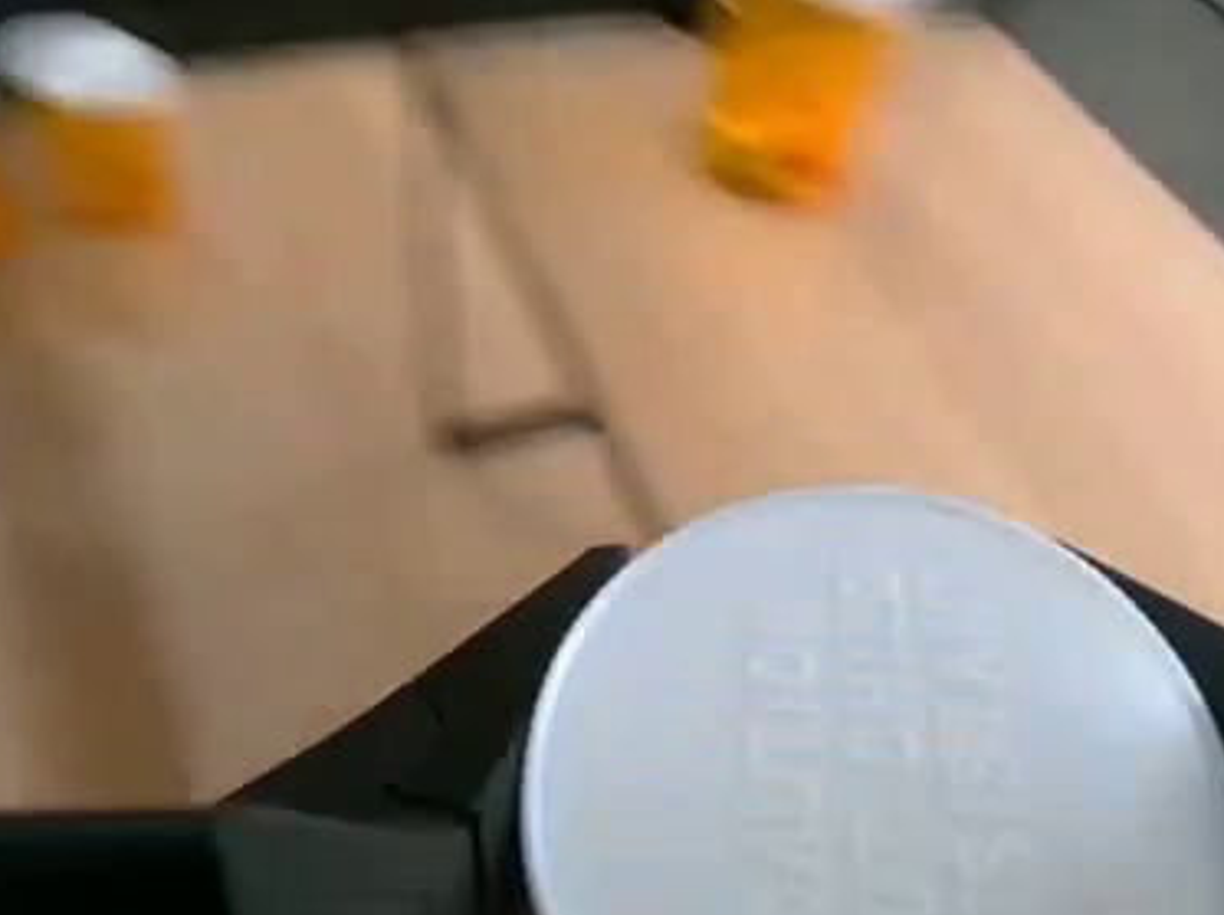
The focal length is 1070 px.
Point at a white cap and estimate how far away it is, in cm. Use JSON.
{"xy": [881, 775], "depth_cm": 6.5}
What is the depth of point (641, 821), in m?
0.063
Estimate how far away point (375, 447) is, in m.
0.370
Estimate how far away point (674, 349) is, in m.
0.231
